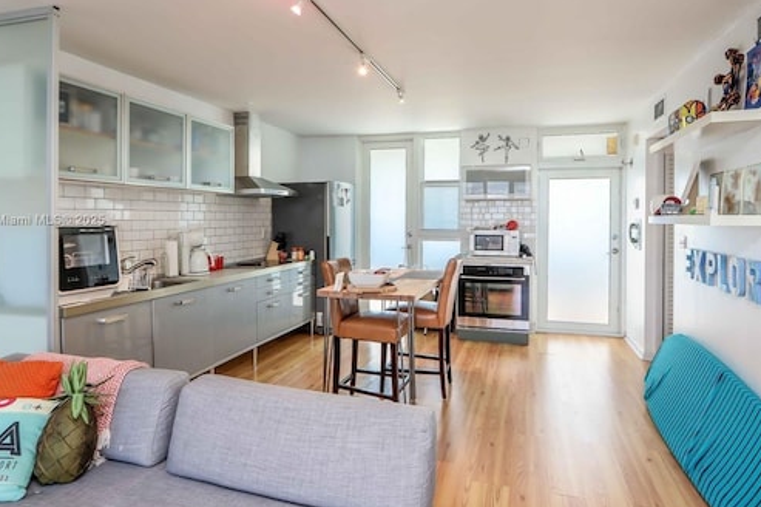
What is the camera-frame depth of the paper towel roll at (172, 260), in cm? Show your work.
Opposite edges: (171, 239), (172, 277)
Real size across the view ≈ 32.2 cm
Size in the image = sqrt((172 - 171)^2 + (277 - 239)^2) = 38 px
Focal length ≈ 430 px
Depth = focal length * real size / size in the image = 430 * 32.2 / 38 = 364.4 cm
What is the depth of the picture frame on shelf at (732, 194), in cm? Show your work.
Opposite edges: (731, 169), (731, 214)
Real size across the view ≈ 25.0 cm
Size in the image = 214 - 169 = 45 px
Depth = focal length * real size / size in the image = 430 * 25.0 / 45 = 238.9 cm
